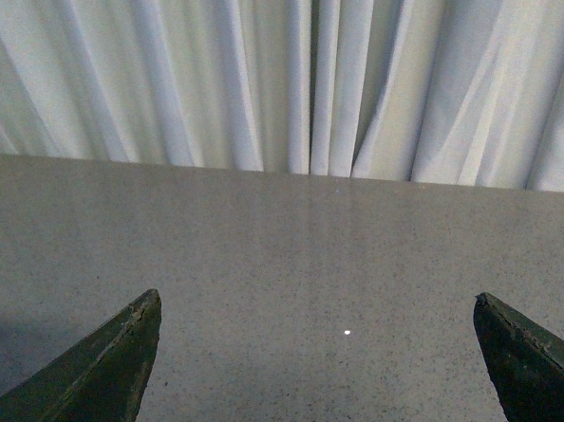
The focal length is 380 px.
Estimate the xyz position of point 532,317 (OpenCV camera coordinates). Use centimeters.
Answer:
(26.0, 11.1, 38.5)

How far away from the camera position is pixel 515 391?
0.268 ft

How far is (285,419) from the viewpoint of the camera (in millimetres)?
303

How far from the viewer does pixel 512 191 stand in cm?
61.5

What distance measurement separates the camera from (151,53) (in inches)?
24.95

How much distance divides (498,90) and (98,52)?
2.110 feet

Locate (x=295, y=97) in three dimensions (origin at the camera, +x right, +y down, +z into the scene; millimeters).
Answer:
(22, -184, 613)

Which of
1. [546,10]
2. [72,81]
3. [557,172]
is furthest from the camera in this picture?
[72,81]

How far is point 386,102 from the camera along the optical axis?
57.4cm

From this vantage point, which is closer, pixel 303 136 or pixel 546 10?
pixel 546 10

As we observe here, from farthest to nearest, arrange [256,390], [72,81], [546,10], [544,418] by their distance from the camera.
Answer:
[72,81] → [546,10] → [256,390] → [544,418]

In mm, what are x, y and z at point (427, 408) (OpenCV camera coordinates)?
(121, 164, 306)

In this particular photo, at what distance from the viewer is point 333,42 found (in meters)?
0.540

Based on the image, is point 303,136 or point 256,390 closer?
point 256,390

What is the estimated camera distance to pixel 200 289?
0.439 m

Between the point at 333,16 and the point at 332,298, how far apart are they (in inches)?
14.85

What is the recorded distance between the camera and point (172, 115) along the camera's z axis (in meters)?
0.687

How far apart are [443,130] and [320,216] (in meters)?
0.229

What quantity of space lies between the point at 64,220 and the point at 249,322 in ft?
1.203

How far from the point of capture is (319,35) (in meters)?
0.547

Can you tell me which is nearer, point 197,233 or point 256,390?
point 256,390

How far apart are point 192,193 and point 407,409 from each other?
46.3cm

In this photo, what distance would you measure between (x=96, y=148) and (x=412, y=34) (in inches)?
25.40
